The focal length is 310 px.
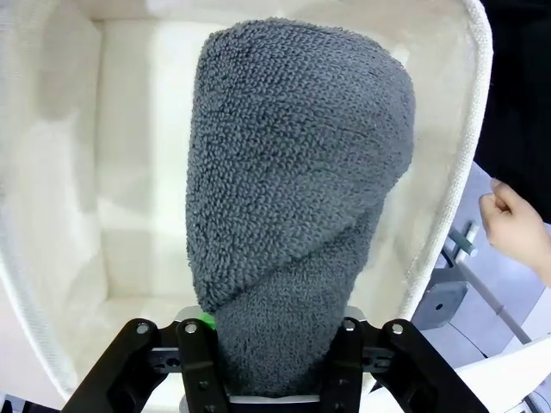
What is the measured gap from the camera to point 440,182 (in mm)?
144

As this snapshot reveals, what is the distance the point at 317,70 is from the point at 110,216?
0.714 ft

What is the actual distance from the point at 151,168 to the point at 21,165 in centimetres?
10.6

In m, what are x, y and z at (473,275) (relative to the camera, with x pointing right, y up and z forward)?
(1.124, -0.356, 1.506)

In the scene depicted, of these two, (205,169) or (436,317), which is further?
(436,317)

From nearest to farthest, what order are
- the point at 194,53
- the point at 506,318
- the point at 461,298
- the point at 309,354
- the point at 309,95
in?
the point at 309,95 → the point at 309,354 → the point at 194,53 → the point at 461,298 → the point at 506,318

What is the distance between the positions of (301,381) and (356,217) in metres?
0.059

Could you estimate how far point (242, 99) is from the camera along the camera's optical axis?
7.6cm

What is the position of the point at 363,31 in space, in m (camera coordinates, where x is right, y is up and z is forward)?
(0.058, 0.120, 0.177)

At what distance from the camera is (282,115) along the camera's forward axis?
0.075 m

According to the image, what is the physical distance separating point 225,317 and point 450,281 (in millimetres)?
1283

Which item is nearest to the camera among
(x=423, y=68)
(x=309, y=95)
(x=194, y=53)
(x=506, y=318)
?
(x=309, y=95)

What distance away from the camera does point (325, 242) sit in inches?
3.48

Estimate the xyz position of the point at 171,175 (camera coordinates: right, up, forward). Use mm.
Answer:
(-79, 29, 225)

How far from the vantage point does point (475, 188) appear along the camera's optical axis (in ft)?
4.720

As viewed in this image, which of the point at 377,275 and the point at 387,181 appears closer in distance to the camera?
the point at 387,181

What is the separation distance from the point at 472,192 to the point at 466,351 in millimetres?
1259

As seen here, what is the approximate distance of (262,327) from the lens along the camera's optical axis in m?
0.093

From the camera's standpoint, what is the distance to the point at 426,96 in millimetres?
151

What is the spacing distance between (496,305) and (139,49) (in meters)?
1.943

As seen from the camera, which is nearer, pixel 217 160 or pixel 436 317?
pixel 217 160

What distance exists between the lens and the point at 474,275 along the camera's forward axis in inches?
59.81

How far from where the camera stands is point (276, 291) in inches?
3.55
